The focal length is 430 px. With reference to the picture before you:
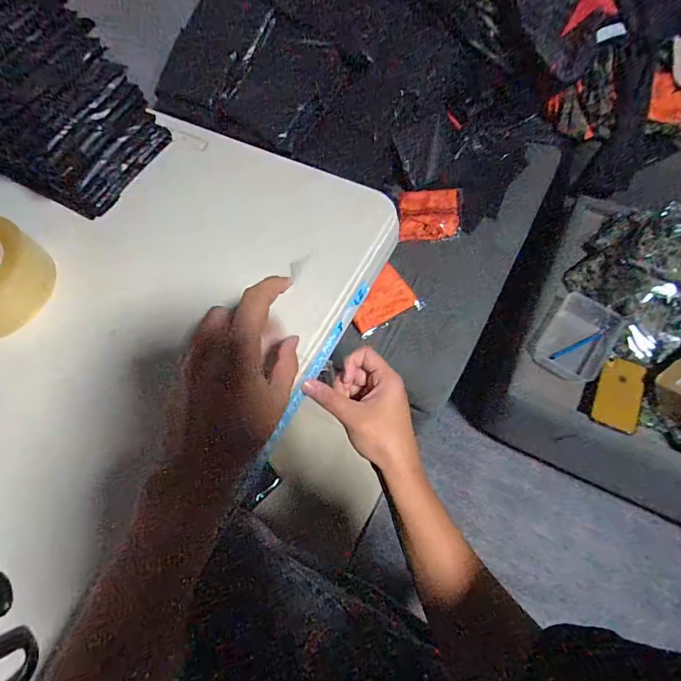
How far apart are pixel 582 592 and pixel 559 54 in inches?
44.02

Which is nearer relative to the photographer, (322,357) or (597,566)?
(322,357)

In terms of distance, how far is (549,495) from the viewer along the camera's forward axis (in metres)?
0.998

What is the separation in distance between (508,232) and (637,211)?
263 mm

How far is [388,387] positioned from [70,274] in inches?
14.62

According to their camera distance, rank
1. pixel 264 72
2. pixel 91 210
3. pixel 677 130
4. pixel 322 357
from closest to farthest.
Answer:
pixel 322 357 < pixel 91 210 < pixel 264 72 < pixel 677 130

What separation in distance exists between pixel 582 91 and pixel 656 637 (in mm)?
1180

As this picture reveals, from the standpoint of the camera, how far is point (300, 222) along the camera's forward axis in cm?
50.3

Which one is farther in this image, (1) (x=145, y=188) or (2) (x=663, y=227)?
(2) (x=663, y=227)

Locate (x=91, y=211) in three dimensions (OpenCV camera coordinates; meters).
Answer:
(-0.283, -0.146, 0.485)

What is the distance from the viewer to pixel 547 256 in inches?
36.69

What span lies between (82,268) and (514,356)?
820 millimetres

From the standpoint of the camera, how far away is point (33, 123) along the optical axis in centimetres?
40.7

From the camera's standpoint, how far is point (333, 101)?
32.55 inches

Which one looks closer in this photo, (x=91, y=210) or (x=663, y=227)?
(x=91, y=210)

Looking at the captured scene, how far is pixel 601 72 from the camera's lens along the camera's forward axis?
0.883 meters

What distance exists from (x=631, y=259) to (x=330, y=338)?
76.4 cm

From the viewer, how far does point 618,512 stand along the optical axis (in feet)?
3.080

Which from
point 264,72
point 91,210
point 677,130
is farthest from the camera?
point 677,130

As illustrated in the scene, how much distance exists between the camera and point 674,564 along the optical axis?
2.978 feet

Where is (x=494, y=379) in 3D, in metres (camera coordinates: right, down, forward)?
(0.368, 0.093, 1.020)

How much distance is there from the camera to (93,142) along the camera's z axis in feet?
1.480

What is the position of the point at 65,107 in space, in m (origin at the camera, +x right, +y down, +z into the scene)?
(-0.269, -0.228, 0.417)
